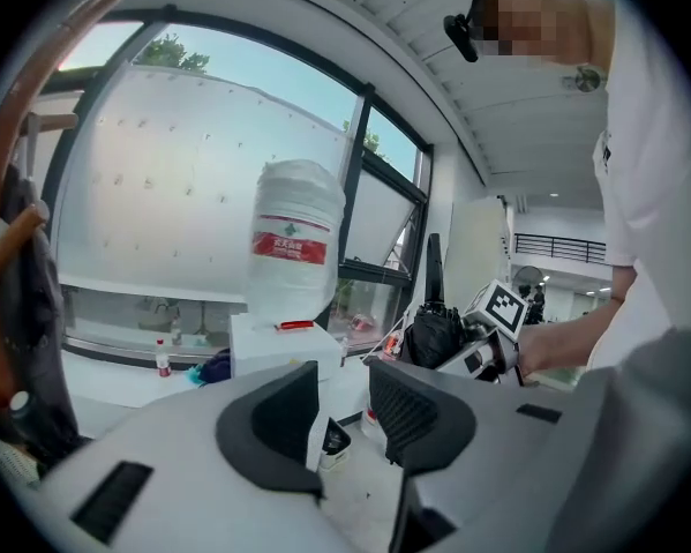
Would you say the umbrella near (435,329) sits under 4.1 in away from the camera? No
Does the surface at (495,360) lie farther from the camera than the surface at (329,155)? No
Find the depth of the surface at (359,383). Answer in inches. The camera is 38.2 in from the surface at (359,383).
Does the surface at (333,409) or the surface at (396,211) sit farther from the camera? My answer is the surface at (396,211).
